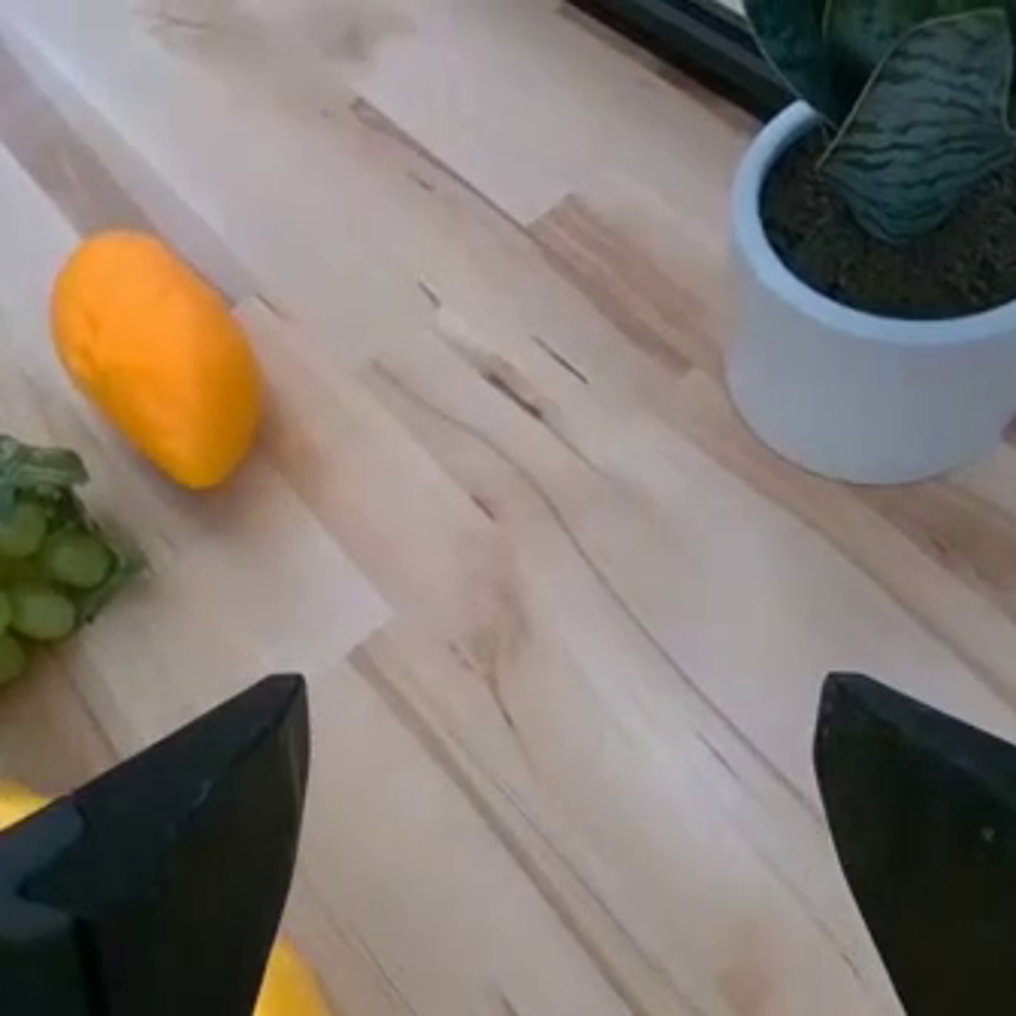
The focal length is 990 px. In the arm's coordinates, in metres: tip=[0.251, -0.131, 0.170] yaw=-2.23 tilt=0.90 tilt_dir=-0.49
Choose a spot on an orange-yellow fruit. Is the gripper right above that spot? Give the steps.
Orange-yellow fruit: pixel (152, 346)
Going straight down, the gripper lands at: (657, 945)
Gap right in the image: about -0.142 m
Gap up in the image: about 0.176 m
Image right, in the arm's axes = (cos(yaw), sin(yaw)) = (cos(-2.23), sin(-2.23)) = (-0.612, -0.790)
Image up, in the arm's axes = (-sin(yaw), cos(yaw)) = (0.790, -0.612)
Move = gap right * image right + gap up * image up = -0.142 * (-0.612, -0.790) + 0.176 * (0.790, -0.612) = (0.226, 0.004) m
Target = tip + move = (0.251, -0.131) + (0.226, 0.004) = (0.477, -0.127) m
Length of the move = sqrt(0.226^2 + 0.004^2) = 0.226 m
Lined up (within 0.02 m)? 0.226 >= 0.02, so no
